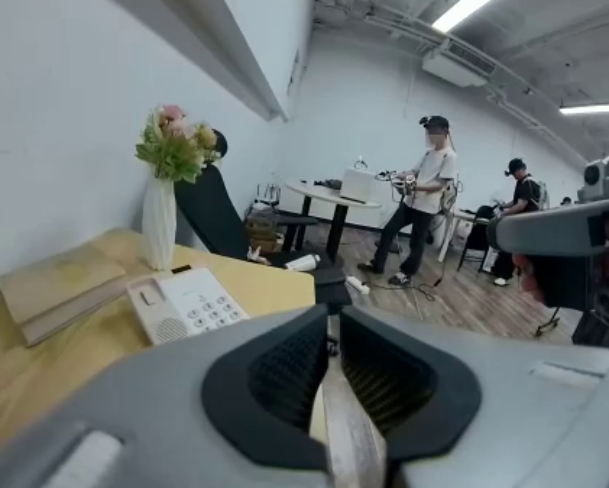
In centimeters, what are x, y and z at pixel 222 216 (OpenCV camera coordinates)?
(-37.8, -11.7, 97.9)

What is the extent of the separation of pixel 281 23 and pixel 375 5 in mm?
1883

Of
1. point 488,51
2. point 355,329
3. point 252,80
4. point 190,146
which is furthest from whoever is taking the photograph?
point 488,51

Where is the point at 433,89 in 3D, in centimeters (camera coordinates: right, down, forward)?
(213.8, -256.6, 266.5)

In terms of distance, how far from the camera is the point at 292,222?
1303 millimetres

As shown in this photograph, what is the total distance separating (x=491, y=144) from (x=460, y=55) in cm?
186.5

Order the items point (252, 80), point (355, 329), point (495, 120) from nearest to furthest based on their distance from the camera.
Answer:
point (355, 329)
point (252, 80)
point (495, 120)

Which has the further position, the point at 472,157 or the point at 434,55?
the point at 472,157

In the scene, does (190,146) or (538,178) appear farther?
(538,178)

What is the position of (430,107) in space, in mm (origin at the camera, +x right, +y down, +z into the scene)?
(2082, -2233, 2788)

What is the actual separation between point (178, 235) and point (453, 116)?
422.2 centimetres

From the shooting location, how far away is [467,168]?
3.10 metres

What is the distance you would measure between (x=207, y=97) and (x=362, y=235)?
116.47 inches

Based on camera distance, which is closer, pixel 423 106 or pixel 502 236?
pixel 502 236

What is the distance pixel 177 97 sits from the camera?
66.6 centimetres

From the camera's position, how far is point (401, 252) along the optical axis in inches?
114.84

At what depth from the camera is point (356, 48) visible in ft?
8.25

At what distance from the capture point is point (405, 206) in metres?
2.01

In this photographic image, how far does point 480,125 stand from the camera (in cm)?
279.7

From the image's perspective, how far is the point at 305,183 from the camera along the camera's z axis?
2286 millimetres

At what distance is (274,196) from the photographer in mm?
2738

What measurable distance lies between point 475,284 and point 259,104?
10.467 feet

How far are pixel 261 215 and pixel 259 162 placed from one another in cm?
63.0
